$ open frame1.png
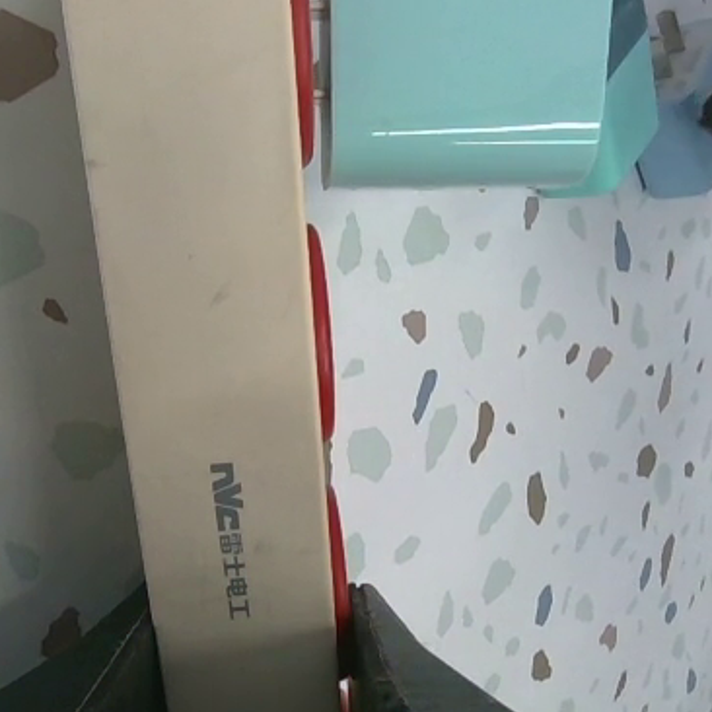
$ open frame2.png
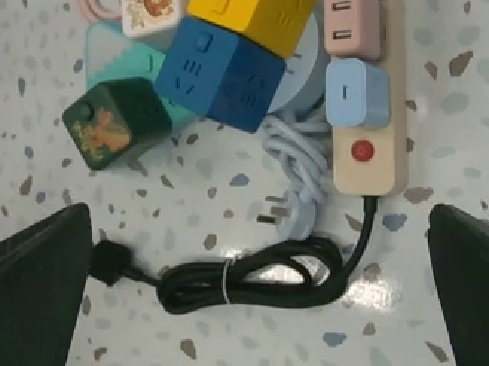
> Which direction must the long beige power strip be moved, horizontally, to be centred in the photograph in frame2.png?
left
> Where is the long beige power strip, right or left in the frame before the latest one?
left
